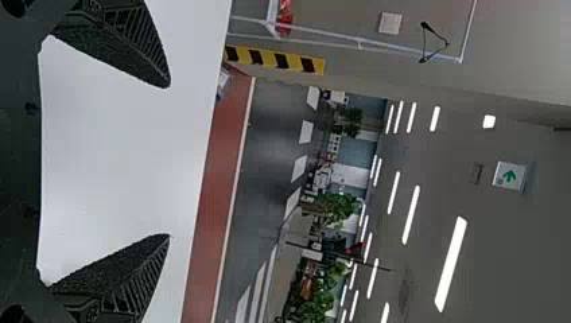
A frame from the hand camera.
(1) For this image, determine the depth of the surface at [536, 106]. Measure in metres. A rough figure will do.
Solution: Close to 1.82 metres.
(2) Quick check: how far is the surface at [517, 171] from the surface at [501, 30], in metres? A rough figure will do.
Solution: Around 1.45 metres, point to point.
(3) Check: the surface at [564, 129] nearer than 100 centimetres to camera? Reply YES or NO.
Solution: NO
